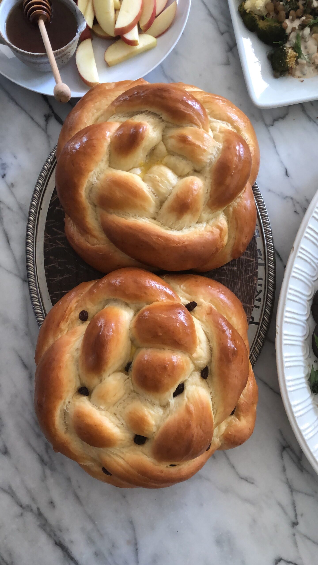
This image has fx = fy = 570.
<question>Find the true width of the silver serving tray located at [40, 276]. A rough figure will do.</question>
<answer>around 0.28 meters</answer>
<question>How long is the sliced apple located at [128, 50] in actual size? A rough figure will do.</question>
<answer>around 0.07 meters</answer>
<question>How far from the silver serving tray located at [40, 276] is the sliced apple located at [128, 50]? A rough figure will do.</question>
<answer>around 0.30 meters</answer>
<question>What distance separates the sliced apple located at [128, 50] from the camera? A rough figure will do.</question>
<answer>around 0.70 meters</answer>
